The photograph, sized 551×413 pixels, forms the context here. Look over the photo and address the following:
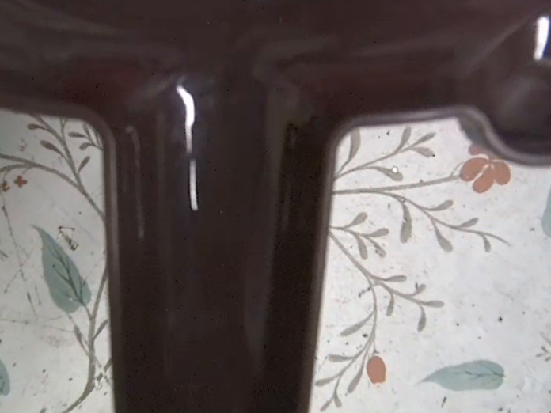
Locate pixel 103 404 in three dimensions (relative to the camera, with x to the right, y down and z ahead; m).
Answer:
(-0.067, 0.071, 0.195)

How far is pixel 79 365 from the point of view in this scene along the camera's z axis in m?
0.191

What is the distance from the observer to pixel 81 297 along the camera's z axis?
186mm

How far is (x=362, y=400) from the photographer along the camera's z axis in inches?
8.11

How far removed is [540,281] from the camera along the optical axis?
20.4cm

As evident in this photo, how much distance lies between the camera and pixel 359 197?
19.0 centimetres

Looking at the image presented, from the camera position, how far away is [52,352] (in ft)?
0.619

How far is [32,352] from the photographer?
0.616 ft

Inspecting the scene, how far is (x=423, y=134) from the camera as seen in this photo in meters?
0.189

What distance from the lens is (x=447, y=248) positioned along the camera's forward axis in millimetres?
197
